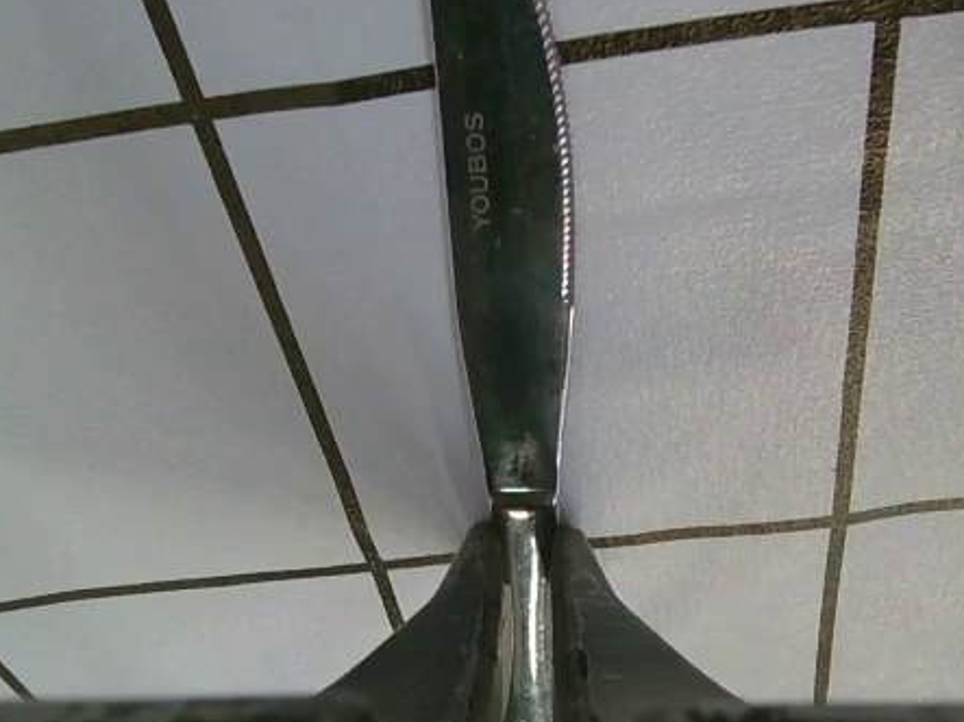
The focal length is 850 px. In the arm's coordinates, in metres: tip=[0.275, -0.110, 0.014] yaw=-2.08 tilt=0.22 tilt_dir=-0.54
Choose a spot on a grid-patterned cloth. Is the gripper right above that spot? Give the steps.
Grid-patterned cloth: pixel (159, 451)
Where the gripper would land: (529, 548)
Offset right in the image ≈ -0.059 m
Offset up in the image ≈ 0.022 m
Image right, in the arm's axes = (cos(yaw), sin(yaw)) = (cos(-2.08), sin(-2.08)) = (-0.487, -0.873)
Image up, in the arm's axes = (-sin(yaw), cos(yaw)) = (0.873, -0.487)
Move = offset right × image right + offset up × image up = -0.059 × (-0.487, -0.873) + 0.022 × (0.873, -0.487) = (0.048, 0.041) m
Goal = tip + move = (0.275, -0.110) + (0.048, 0.041) = (0.323, -0.069) m
Distance to move = √(0.048² + 0.041²) = 0.063 m
Lined up (within 0.02 m)? 0.063 ≥ 0.02, so no
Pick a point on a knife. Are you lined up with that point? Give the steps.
Knife: pixel (508, 170)
Where the gripper would land: (529, 548)
Offset right in the image ≈ -0.002 m
Offset up in the image ≈ 0.069 m
Image right, in the arm's axes = (cos(yaw), sin(yaw)) = (cos(-2.08), sin(-2.08)) = (-0.487, -0.873)
Image up, in the arm's axes = (-sin(yaw), cos(yaw)) = (0.873, -0.487)
Move = offset right × image right + offset up × image up = -0.002 × (-0.487, -0.873) + 0.069 × (0.873, -0.487) = (0.061, -0.032) m
Goal = tip + move = (0.275, -0.110) + (0.061, -0.032) = (0.336, -0.142) m
Distance to move = √(0.061² + (-0.032)²) = 0.069 m
Lined up (within 0.02 m)? 0.069 ≥ 0.02, so no
